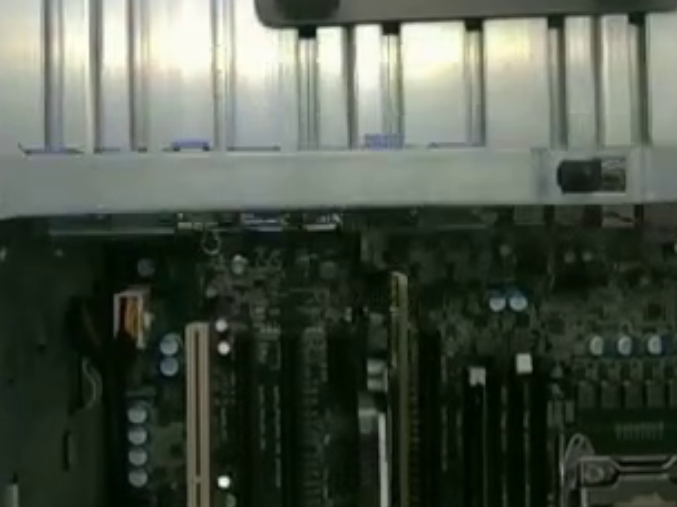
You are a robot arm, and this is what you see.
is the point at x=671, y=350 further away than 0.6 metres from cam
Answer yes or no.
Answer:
No
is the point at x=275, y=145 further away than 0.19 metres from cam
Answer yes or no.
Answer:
Yes
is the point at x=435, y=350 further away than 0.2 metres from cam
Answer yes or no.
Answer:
Yes
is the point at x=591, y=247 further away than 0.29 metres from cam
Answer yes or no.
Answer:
Yes
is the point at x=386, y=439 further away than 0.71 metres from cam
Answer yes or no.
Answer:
No
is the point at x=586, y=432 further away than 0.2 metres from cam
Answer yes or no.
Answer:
Yes
